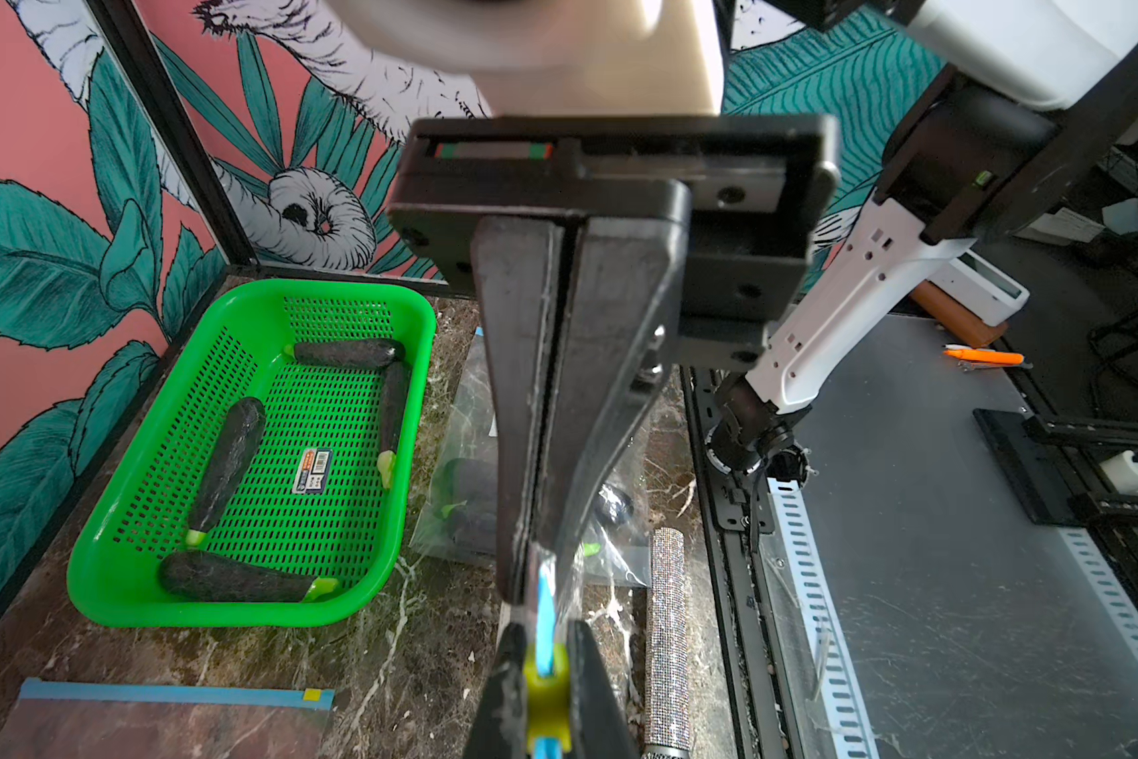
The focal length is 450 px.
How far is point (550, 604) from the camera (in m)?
0.087
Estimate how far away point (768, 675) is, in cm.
45.5
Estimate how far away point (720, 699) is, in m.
0.440
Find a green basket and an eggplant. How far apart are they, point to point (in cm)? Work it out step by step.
Green basket: at (333, 534), depth ≈ 49.6 cm
Eggplant: at (239, 439), depth ≈ 51.8 cm
Gap across the image ≈ 15.2 cm
Depth gap = 51.8 - 49.6 = 2.2 cm
Total distance = sqrt(gap across the image^2 + depth gap^2) = sqrt(15.2^2 + 2.2^2) = 15.4 cm
